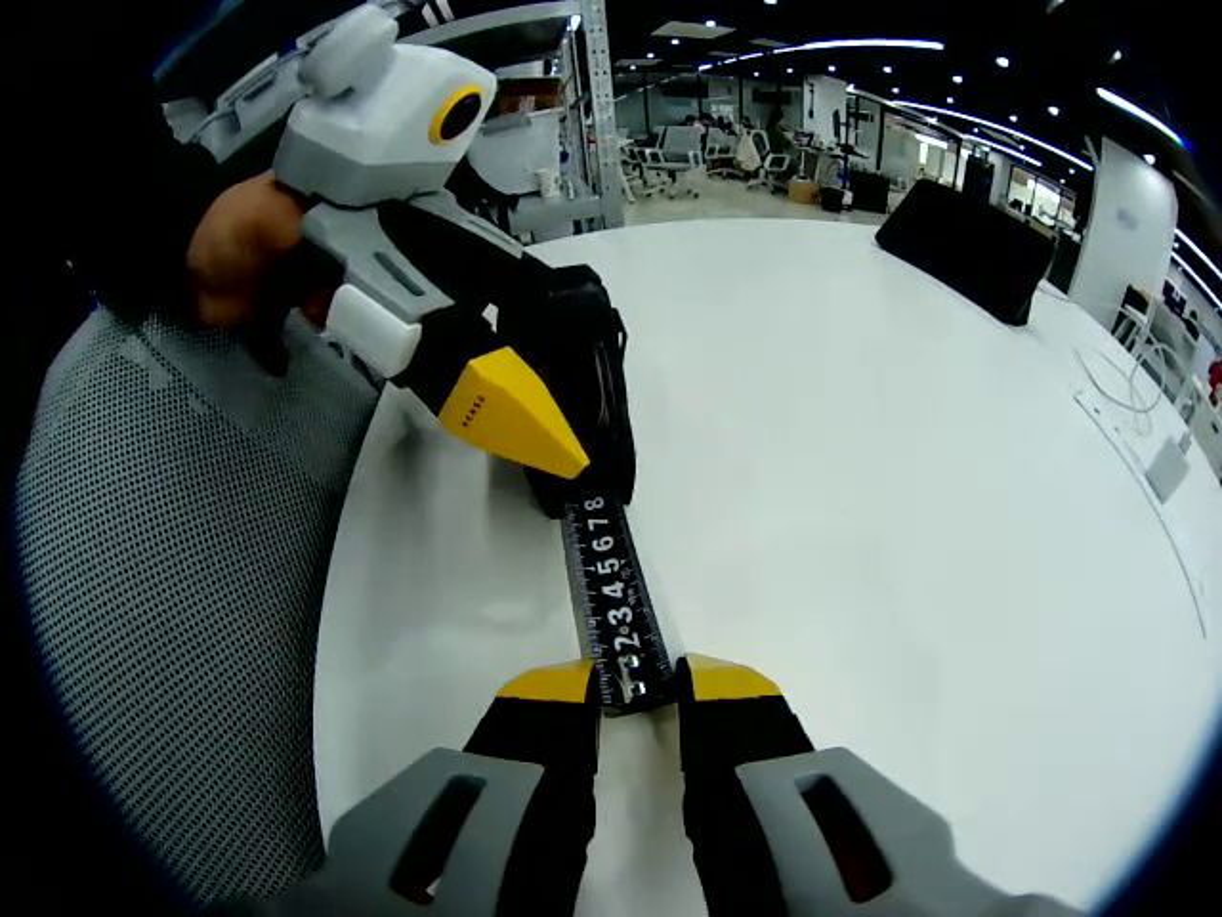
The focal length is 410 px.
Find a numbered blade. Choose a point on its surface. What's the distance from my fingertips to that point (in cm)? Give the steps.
Where the fingertips would meet: pixel (637, 654), depth ≈ 12.5 cm
Numbered blade: pixel (608, 583), depth ≈ 13.4 cm
Forward = object depth - fingertip depth = 13.4 - 12.5 = 0.9 cm
Right of the fingertips ≈ -1.0 cm
Down from the fingertips ≈ -2.3 cm
Total distance = √(forward² + right² + down²) = √(0.9² + (-1.0)² + (-2.3)²) = 2.7 cm
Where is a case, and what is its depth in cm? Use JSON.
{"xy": [583, 352], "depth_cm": 13.5}
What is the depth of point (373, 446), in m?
0.22
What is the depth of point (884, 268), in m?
0.35
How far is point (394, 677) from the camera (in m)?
0.12
